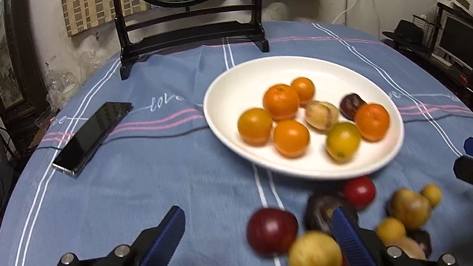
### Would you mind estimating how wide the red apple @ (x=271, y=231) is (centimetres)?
Approx. 3.6 cm.

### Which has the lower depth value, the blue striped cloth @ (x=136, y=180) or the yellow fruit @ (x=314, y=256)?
The yellow fruit.

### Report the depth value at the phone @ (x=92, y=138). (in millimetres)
Approx. 242 mm.

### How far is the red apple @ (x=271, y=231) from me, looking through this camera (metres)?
Approx. 0.138 m.

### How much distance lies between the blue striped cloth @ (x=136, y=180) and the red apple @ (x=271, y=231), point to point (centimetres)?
Approx. 15.7 cm.

